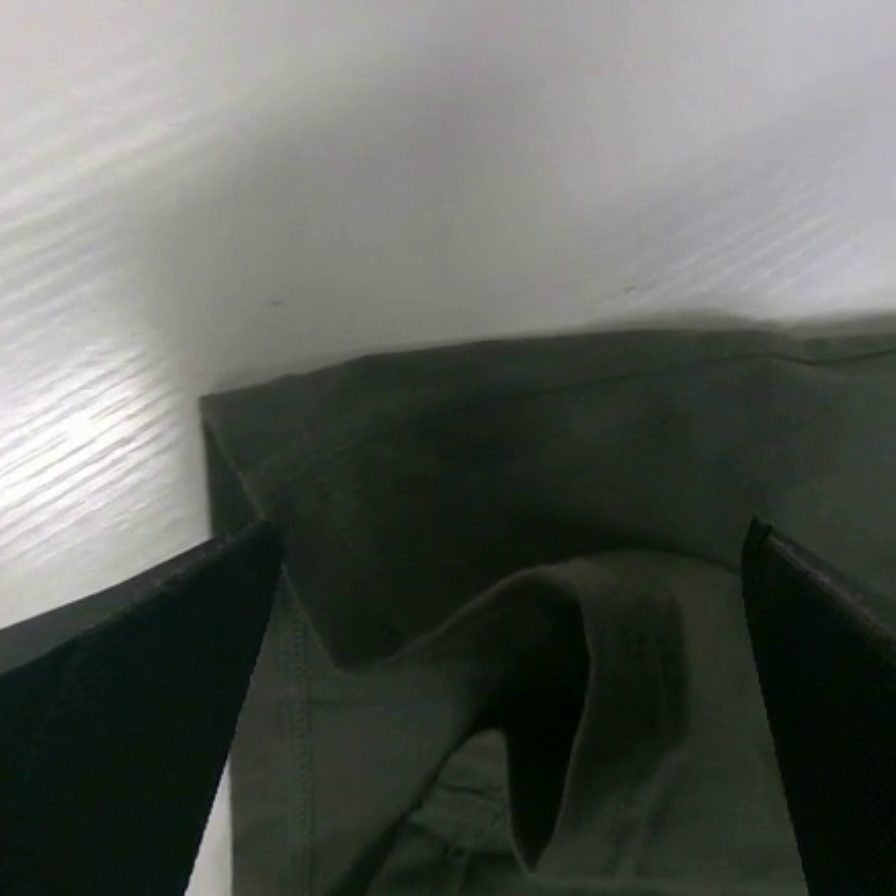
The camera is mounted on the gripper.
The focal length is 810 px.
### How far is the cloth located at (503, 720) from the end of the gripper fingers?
6.8 centimeters

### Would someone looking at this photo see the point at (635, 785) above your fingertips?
no

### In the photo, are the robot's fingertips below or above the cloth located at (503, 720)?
above

